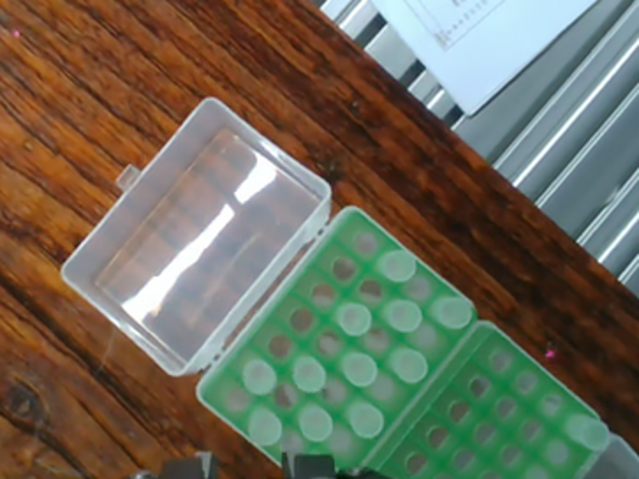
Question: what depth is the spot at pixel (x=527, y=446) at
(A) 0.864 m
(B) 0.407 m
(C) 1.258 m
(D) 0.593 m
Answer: B

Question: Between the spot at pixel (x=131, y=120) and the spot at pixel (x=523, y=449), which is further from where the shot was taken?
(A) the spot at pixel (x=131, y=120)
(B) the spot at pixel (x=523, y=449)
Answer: A

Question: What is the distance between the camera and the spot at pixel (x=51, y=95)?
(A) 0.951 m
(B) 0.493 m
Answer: B

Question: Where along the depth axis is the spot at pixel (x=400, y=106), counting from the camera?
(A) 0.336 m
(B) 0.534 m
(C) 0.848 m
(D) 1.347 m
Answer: B

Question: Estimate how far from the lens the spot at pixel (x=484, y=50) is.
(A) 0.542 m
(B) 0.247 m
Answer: A

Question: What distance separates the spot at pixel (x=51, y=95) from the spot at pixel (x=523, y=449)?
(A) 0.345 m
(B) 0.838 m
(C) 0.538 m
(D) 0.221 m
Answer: A

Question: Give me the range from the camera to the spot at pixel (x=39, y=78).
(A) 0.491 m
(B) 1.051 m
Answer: A

